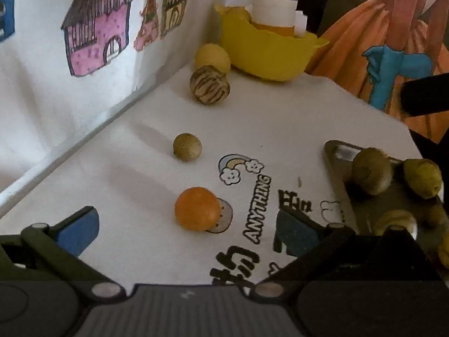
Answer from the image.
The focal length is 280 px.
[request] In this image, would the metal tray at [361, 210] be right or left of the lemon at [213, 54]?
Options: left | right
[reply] right
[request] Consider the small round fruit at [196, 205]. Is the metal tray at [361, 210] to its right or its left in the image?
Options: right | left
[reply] right
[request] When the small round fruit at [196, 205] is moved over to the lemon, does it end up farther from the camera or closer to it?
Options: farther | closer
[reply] farther
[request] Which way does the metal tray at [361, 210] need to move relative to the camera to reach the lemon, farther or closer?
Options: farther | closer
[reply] farther
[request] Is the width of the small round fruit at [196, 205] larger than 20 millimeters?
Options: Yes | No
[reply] Yes
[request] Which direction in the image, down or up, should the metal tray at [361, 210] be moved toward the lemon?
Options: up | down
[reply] up
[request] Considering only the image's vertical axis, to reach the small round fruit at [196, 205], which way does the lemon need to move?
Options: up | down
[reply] down
